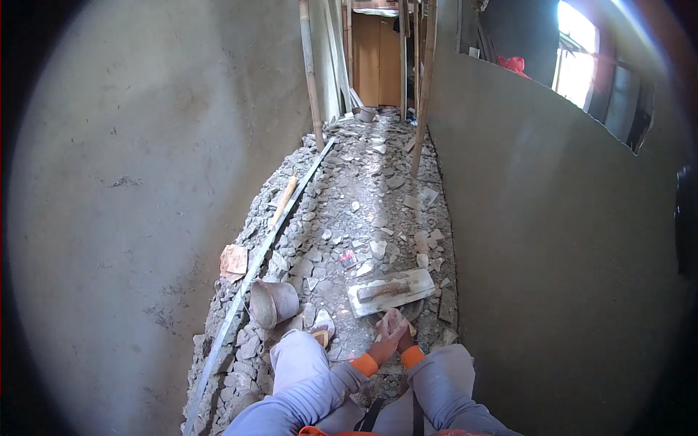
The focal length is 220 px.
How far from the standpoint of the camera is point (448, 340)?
0.873m

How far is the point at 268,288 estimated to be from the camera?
81.2 centimetres

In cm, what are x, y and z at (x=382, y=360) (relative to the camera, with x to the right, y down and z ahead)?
(6.3, 28.9, 40.4)

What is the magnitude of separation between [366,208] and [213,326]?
1.169 meters

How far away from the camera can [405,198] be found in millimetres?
1568

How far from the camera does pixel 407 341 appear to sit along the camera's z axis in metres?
0.482

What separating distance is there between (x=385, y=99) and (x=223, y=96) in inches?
132.47

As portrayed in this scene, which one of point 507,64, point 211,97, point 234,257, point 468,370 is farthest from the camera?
point 507,64

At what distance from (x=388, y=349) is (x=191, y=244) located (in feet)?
3.048

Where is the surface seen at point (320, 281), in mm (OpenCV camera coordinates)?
(-159, 296, 1102)

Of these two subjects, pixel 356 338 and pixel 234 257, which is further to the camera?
pixel 234 257

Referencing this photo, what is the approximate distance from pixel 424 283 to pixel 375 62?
3873 mm

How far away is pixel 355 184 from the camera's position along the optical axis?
1600mm

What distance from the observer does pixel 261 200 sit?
135.7cm

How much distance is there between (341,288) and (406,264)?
0.395 m

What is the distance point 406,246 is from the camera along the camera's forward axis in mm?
1295

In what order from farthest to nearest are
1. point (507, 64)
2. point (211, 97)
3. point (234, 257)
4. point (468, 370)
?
point (507, 64), point (234, 257), point (211, 97), point (468, 370)

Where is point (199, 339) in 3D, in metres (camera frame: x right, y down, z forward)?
(-0.730, 0.556, 0.778)

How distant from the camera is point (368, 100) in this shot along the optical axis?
344.7 centimetres

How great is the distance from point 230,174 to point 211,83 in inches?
20.09

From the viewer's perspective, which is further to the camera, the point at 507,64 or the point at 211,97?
the point at 507,64

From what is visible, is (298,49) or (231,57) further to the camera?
(298,49)

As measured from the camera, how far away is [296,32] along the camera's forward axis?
132.5 centimetres
